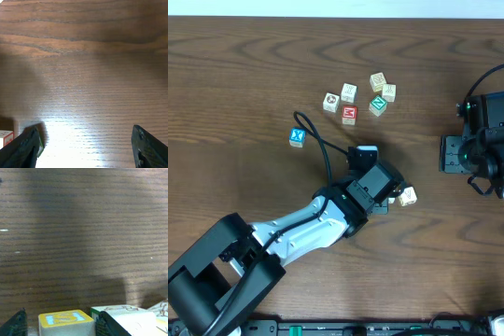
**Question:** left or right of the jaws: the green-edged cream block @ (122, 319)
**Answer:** right

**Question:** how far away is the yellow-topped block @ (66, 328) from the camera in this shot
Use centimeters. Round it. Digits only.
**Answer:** 8

